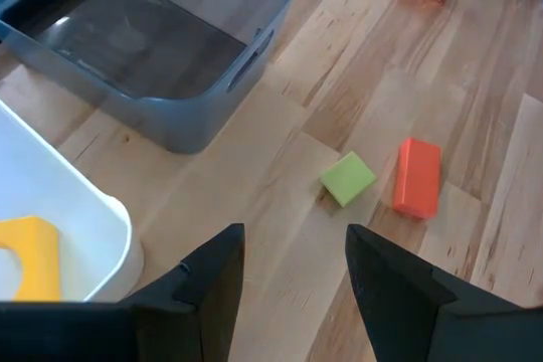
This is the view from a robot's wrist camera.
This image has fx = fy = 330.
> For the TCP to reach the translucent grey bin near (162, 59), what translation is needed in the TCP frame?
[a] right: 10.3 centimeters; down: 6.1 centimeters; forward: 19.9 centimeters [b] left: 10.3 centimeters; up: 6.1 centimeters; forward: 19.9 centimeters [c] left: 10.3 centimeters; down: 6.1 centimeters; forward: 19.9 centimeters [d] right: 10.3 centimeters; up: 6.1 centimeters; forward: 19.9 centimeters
[b]
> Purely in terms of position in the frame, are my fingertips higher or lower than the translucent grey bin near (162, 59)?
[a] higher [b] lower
[b]
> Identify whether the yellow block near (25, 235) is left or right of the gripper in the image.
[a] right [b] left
[b]
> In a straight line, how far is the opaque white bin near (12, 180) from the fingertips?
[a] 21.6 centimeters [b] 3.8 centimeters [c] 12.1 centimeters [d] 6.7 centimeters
[a]
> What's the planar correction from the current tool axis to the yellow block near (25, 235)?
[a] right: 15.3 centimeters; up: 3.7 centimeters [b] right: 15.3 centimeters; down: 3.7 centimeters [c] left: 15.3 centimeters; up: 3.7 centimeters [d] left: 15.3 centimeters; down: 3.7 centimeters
[d]
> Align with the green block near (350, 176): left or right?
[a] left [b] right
[b]
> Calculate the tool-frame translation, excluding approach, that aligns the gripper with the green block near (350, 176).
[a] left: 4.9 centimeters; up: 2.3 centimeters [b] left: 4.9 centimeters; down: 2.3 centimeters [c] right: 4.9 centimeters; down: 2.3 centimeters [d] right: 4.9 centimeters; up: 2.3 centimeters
[c]
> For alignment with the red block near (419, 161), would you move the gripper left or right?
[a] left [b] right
[b]
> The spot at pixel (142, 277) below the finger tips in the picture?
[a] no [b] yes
[b]
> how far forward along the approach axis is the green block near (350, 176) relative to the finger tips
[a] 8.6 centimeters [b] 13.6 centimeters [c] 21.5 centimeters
[b]
